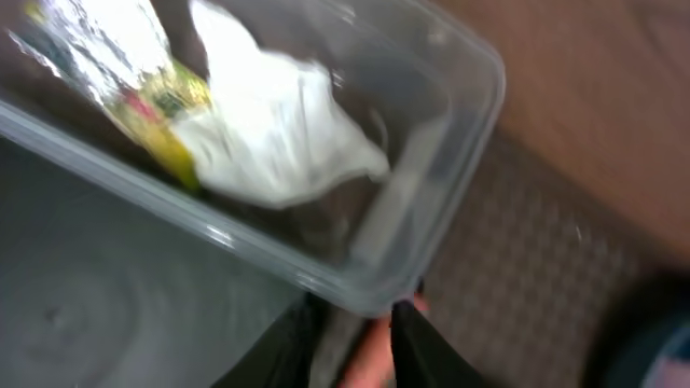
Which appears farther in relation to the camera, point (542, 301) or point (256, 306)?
point (542, 301)

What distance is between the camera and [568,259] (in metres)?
0.277

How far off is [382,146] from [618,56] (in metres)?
0.239

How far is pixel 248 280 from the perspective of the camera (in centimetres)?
22.1

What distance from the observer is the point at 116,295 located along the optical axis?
0.670ft

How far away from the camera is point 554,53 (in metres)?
0.292

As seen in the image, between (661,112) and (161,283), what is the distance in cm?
42.8

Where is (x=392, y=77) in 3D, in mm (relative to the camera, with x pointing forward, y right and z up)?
(215, 28, 72)

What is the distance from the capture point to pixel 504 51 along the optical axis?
0.923 ft

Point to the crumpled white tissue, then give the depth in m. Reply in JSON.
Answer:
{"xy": [270, 140], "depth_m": 0.211}

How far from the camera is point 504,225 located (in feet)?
0.874

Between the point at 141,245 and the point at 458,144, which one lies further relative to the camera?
the point at 141,245

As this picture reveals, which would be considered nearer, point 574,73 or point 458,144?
point 458,144

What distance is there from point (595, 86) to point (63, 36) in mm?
393

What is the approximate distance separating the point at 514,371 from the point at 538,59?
24.7cm

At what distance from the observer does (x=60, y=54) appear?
20.4 cm

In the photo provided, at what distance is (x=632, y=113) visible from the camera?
12.00 inches

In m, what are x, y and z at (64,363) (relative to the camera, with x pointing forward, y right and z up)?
(0.196, -0.160, -0.096)
